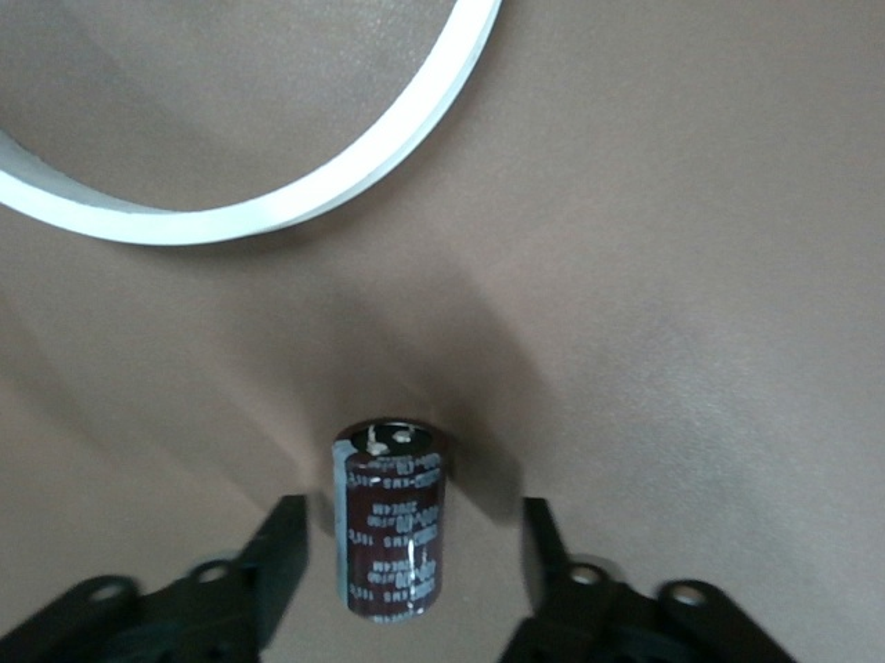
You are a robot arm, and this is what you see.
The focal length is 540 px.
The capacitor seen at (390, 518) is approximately 28 millimetres in width.
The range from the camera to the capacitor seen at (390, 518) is 134 millimetres.
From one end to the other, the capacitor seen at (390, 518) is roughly 53 millimetres.
